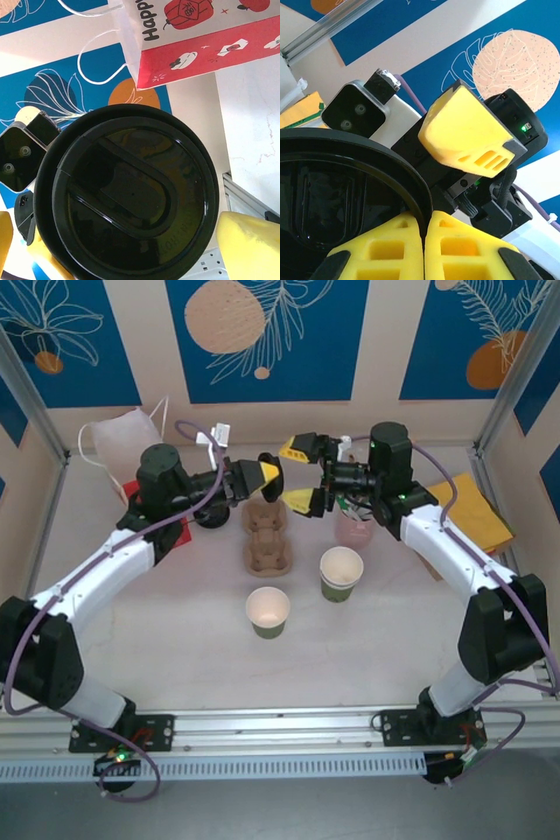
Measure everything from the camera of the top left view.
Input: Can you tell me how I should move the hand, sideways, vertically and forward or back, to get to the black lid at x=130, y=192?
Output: 0.2 inches right, then 0.5 inches up, then 0.1 inches forward
